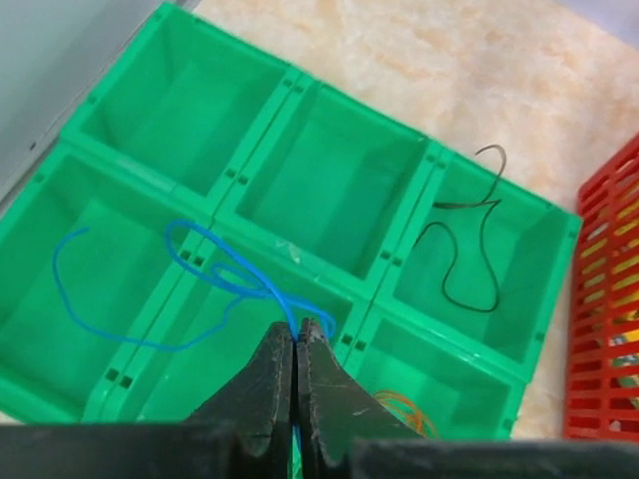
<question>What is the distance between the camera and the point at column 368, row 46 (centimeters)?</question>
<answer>52.7</answer>
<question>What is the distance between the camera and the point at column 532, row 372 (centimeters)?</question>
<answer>35.6</answer>
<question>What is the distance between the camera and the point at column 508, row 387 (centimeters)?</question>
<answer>35.6</answer>
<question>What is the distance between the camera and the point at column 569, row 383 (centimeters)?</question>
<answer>42.9</answer>
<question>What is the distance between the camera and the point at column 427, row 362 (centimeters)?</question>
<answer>39.6</answer>
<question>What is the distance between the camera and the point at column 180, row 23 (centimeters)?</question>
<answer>42.4</answer>
